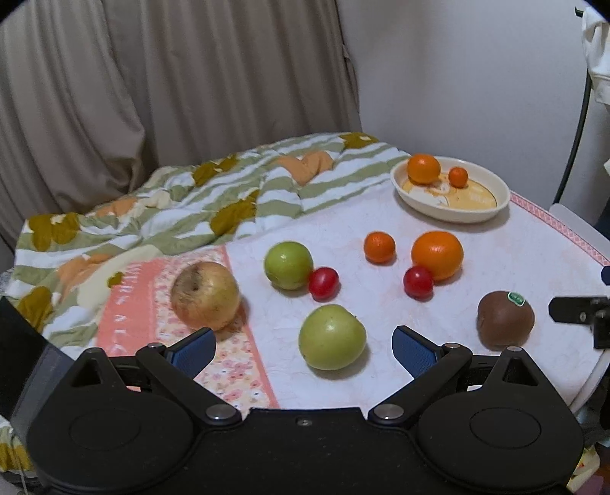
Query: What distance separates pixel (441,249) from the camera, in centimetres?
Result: approx. 27.1cm
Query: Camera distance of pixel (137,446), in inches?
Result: approx. 1.7in
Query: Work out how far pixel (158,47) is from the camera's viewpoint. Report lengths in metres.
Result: approx. 0.878m
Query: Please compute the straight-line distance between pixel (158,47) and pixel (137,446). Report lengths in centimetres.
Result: approx. 146.7cm
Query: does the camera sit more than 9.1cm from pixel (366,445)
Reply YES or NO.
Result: NO
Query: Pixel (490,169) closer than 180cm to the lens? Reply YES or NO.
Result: YES
